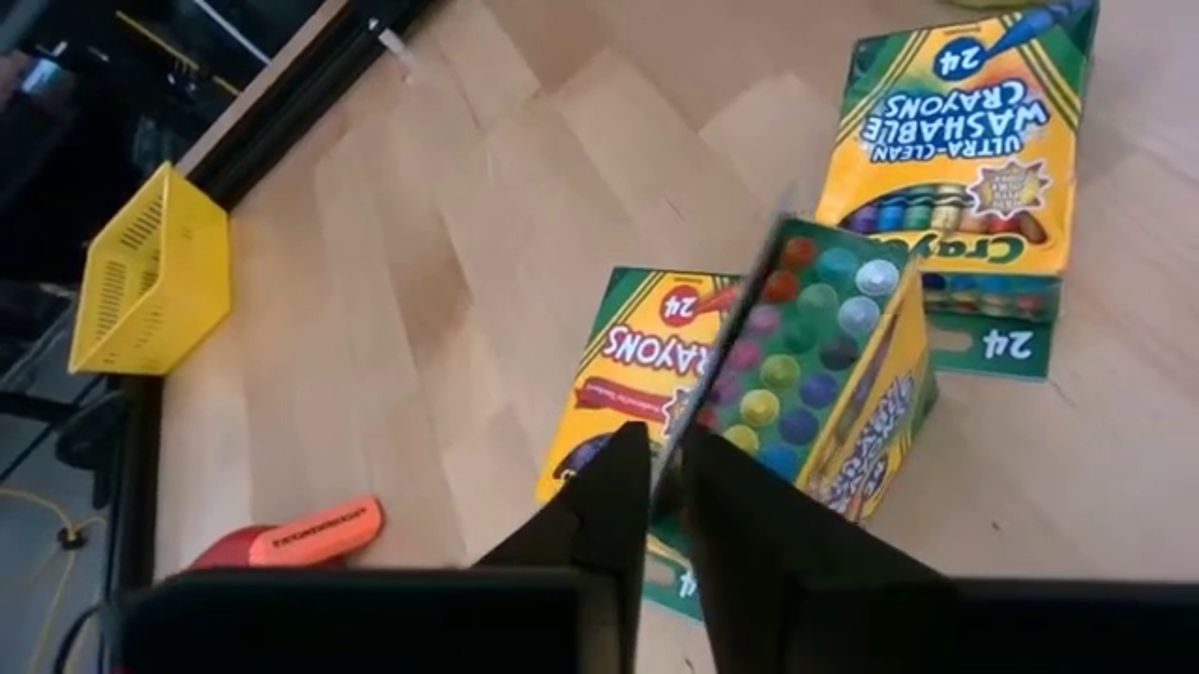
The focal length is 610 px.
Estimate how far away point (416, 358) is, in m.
0.33
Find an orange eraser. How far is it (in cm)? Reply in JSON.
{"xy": [323, 536], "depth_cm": 28.3}
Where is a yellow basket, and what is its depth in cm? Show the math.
Position in the image: (156, 296)
Edges: (72, 371), (221, 210)
Span in the image = sqrt((221 - 72)^2 + (371 - 210)^2) = 219 px
Actual span: about 16.4 cm
Distance from the camera = focal length * actual span / span in the image = 610 * 16.4 / 219 = 45.7 cm
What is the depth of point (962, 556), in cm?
17.2
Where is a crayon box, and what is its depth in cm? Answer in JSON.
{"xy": [950, 169], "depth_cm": 19.0}
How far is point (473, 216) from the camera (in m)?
0.35
